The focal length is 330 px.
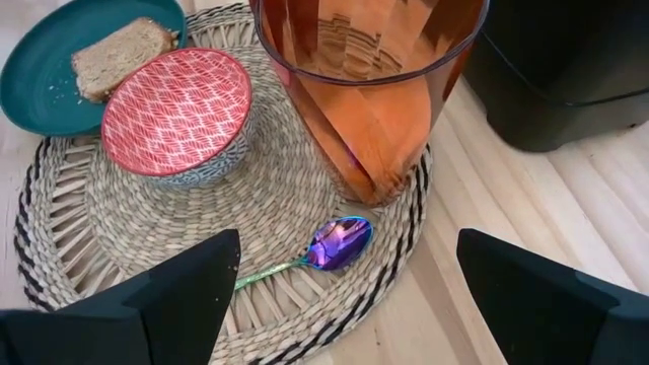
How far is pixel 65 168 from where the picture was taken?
1.027ft

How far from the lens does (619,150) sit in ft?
0.84

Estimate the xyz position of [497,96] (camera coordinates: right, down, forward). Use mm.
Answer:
(131, -67, 246)

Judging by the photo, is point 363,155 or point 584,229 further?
point 584,229

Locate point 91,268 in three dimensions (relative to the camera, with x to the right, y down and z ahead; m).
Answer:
(-0.190, 0.068, 0.266)

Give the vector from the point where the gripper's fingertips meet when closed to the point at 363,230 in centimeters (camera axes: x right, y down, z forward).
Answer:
(1.7, 1.3, 11.8)

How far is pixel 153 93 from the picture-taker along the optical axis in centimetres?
27.4

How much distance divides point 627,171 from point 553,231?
7.8 centimetres

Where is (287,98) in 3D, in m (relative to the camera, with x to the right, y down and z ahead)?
(-0.035, -0.083, 0.316)

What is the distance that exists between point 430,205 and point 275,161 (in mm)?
134

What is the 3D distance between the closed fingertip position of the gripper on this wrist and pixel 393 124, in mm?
58

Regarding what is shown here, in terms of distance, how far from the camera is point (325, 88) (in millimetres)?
121

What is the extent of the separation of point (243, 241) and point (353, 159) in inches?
5.11

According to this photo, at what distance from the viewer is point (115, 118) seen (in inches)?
9.90

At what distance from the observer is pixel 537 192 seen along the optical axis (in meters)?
0.25

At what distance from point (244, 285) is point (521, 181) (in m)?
0.23

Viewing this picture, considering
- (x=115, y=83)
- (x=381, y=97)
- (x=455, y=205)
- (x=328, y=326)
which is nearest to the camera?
(x=381, y=97)

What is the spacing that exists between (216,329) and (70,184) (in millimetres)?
305

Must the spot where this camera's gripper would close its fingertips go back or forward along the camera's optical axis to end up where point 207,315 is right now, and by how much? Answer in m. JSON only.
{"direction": "back", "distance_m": 0.028}

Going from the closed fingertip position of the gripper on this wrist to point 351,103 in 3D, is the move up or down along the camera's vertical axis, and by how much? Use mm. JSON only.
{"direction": "up", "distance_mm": 50}

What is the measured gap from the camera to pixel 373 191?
0.22 metres

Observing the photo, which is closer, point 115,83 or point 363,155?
point 363,155

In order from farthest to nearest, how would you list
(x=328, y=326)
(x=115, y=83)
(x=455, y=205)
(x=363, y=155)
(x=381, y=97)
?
(x=115, y=83)
(x=455, y=205)
(x=328, y=326)
(x=363, y=155)
(x=381, y=97)

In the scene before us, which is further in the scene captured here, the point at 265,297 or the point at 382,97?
the point at 265,297

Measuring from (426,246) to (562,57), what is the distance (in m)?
0.15

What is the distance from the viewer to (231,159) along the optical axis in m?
0.24

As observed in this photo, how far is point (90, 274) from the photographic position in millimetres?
264
